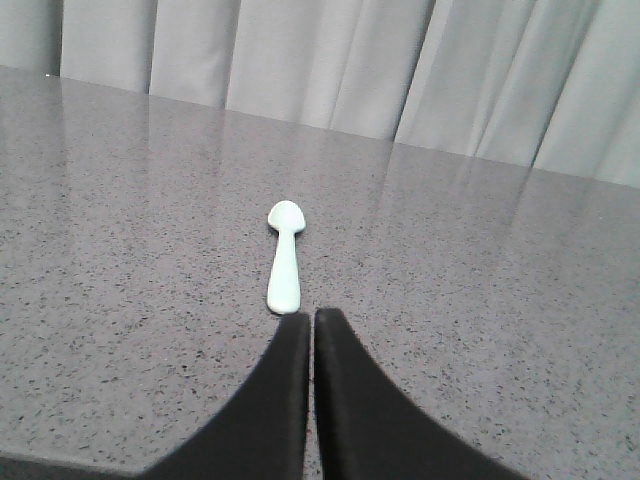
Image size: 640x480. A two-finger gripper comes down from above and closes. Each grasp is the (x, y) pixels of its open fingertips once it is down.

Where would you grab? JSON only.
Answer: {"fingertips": [[262, 250], [307, 256]]}

